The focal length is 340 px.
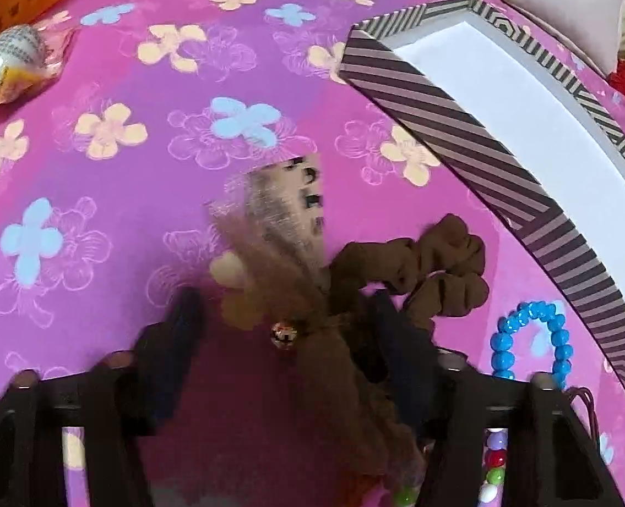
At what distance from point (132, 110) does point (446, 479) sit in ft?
0.649

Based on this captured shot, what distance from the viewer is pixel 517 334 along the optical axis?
0.490ft

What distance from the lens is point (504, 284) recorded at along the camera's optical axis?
16.0 centimetres

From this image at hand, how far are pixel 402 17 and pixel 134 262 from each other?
22.4 cm

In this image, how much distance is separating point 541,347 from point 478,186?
0.097 metres

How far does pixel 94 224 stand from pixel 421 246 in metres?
0.142

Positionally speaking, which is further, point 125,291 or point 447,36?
point 447,36

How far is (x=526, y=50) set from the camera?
9.88 inches

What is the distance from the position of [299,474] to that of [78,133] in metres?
0.191

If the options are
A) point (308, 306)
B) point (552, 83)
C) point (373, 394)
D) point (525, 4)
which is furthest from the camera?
point (525, 4)

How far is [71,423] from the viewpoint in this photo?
0.200 ft

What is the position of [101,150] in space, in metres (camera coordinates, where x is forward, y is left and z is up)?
(0.140, 0.105, 0.049)

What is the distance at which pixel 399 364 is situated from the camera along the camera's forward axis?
0.080 m

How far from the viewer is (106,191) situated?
5.23 inches

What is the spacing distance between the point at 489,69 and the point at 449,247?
21.2cm

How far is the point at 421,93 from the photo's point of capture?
159 millimetres

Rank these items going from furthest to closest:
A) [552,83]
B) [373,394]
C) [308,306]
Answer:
[552,83], [308,306], [373,394]

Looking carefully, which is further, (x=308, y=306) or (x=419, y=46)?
(x=419, y=46)

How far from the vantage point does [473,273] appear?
14.3 cm

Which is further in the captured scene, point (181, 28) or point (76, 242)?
point (181, 28)

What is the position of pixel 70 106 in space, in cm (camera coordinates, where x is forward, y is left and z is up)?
(14.5, 13.9, 8.2)

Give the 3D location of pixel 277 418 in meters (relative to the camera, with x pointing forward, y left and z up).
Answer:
(0.115, 0.012, -0.062)

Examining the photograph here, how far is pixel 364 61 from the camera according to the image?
17.0 centimetres
